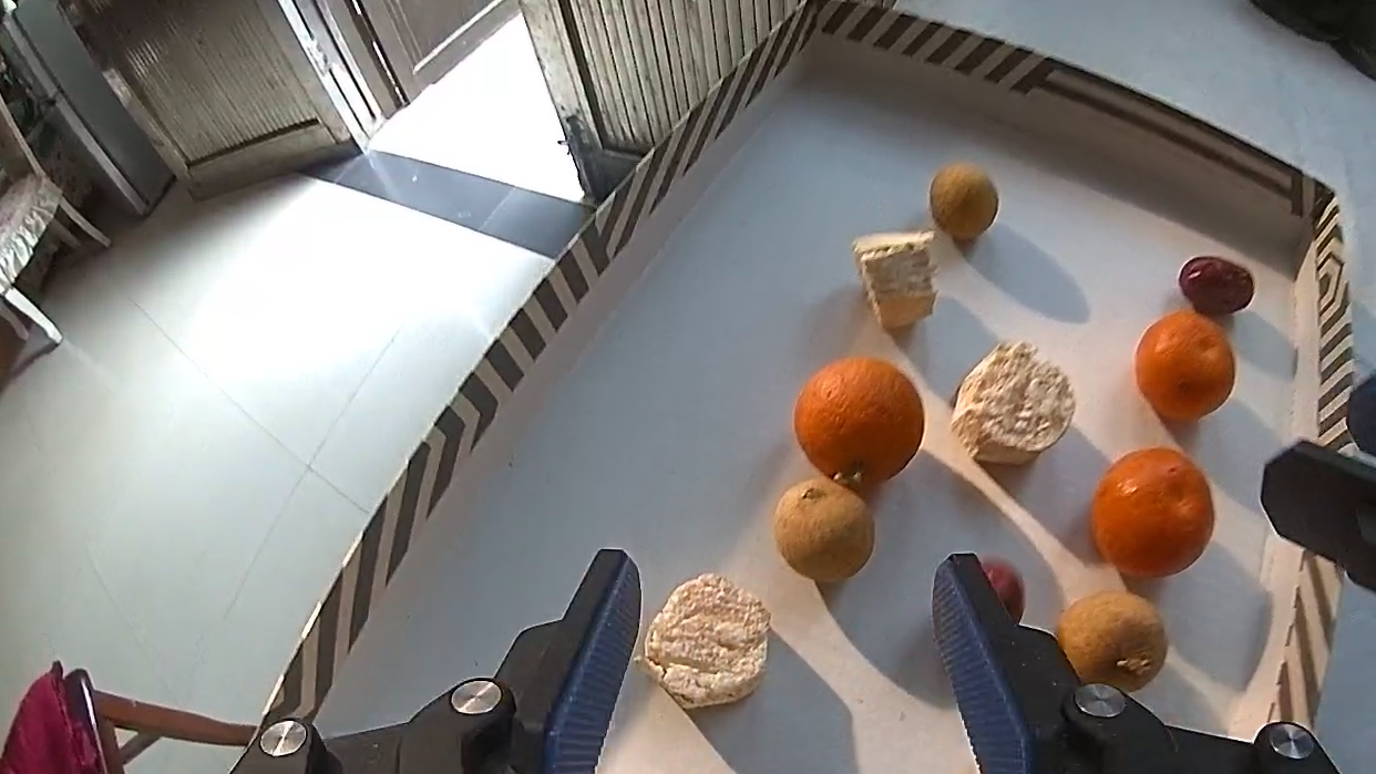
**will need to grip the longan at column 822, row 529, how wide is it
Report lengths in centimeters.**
2.5 cm

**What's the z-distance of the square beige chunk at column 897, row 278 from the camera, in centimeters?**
18.4 cm

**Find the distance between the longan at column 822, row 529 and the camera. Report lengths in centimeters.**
15.4 cm

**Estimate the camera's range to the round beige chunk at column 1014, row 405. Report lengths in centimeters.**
16.9 cm

